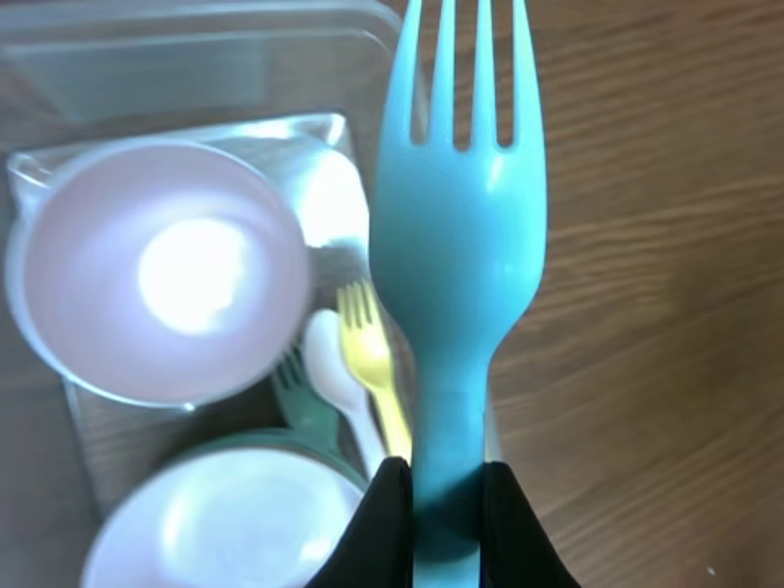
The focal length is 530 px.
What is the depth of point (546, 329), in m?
0.324
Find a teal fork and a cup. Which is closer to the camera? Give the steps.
Teal fork: pixel (459, 231), depth ≈ 8.8 cm
Cup: pixel (159, 262), depth ≈ 14.7 cm
Depths: 8.8 < 14.7
Closer to the camera: teal fork
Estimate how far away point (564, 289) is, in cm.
32.7
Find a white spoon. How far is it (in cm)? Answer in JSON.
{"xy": [337, 384], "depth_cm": 27.7}
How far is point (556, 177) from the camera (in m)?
0.322
